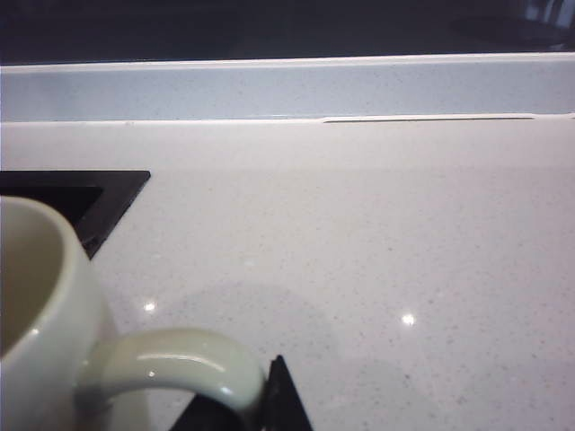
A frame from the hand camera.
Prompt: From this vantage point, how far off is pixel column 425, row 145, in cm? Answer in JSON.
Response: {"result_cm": 34.5}

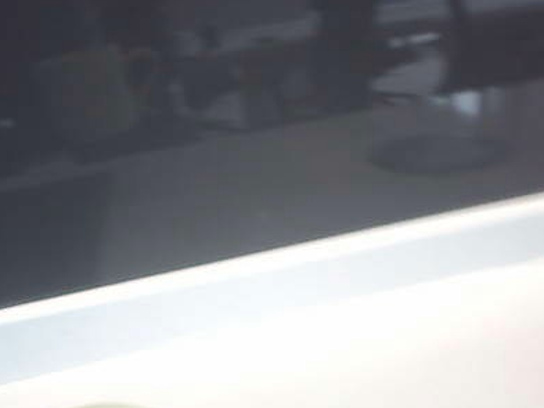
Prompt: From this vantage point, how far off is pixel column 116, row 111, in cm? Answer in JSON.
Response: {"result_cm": 43.3}

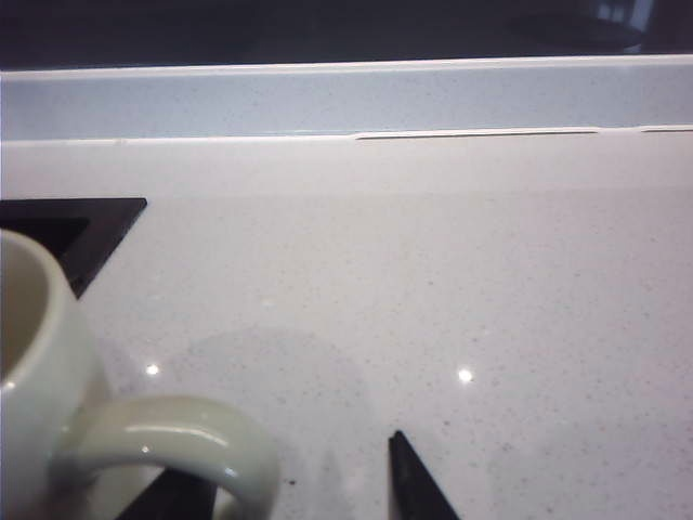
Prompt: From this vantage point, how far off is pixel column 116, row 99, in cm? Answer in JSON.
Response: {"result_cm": 39.0}

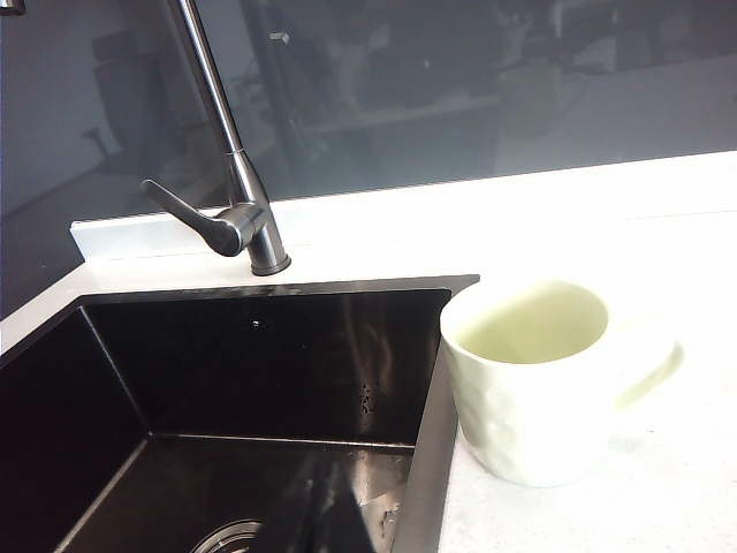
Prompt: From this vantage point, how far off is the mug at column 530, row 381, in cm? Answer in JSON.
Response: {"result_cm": 24.8}

